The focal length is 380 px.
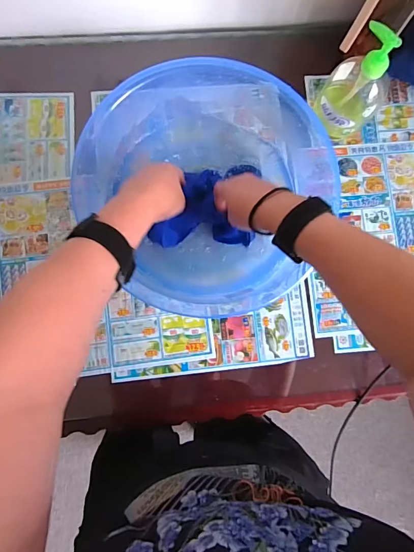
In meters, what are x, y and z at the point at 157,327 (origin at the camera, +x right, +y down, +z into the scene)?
(-0.072, 0.075, 0.561)

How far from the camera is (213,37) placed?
0.644 m

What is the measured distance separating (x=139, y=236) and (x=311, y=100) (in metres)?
0.442

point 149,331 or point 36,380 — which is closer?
point 36,380

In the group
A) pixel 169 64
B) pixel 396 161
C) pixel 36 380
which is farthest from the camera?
pixel 396 161

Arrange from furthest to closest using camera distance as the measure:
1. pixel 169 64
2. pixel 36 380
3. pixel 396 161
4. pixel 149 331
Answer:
pixel 396 161 > pixel 149 331 > pixel 169 64 > pixel 36 380

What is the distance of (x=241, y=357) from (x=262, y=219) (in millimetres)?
249

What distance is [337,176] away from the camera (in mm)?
487

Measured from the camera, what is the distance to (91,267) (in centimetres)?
30.9

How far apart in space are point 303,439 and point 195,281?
0.970 meters

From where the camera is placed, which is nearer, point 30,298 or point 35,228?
point 30,298

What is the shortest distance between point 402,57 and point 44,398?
0.665 metres

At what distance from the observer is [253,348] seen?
1.865ft

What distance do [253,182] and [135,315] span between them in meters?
0.264

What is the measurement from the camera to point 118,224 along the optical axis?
13.30 inches

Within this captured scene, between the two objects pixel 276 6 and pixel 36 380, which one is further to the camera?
pixel 276 6

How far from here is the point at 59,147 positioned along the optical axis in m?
0.591

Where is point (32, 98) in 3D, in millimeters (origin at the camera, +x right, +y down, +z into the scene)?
(-269, -274, 593)

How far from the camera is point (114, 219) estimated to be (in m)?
0.338

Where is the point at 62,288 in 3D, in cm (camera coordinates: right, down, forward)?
(-10.6, 1.0, 28.3)

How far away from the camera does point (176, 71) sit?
1.614ft

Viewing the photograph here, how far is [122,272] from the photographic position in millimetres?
342

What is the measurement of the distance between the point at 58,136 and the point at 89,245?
1.183 ft
